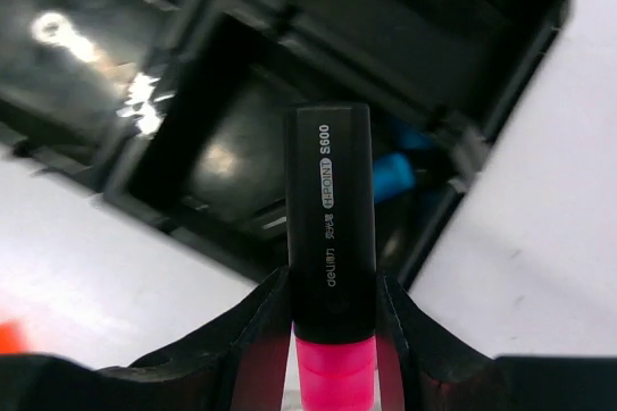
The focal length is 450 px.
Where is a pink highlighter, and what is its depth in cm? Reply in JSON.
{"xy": [330, 185], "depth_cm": 12.5}
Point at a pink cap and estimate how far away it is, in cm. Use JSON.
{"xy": [336, 372], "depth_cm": 14.1}
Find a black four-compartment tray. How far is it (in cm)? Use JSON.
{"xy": [160, 95], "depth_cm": 20.9}
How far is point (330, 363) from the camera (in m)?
0.140
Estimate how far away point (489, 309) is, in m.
0.335
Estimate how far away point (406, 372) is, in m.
0.070
